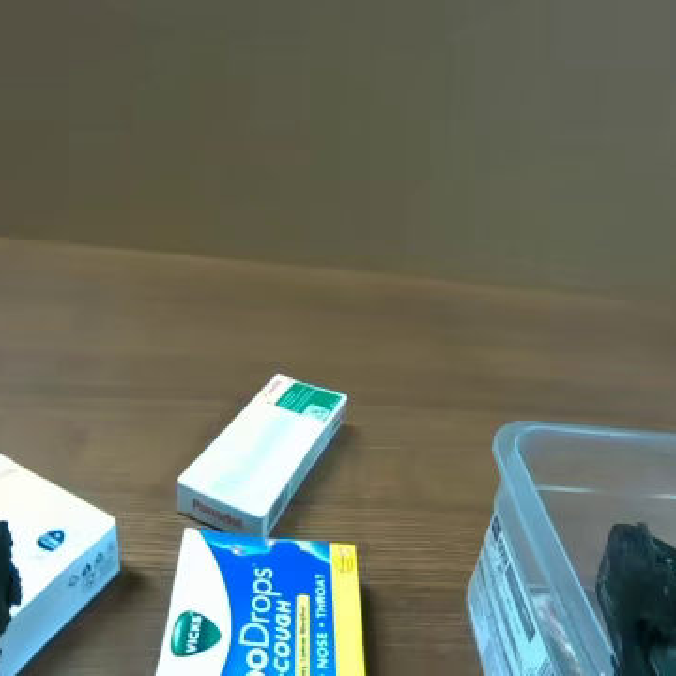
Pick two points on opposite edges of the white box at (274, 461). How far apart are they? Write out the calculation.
Physical size ≈ 5.0 cm
Endpoints: (226, 430), (301, 479)
Size in the image = √((301 − 226)² + (479 − 430)²) = 90 px
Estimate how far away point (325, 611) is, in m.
0.243
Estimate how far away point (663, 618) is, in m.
0.078
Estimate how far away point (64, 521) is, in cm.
25.7
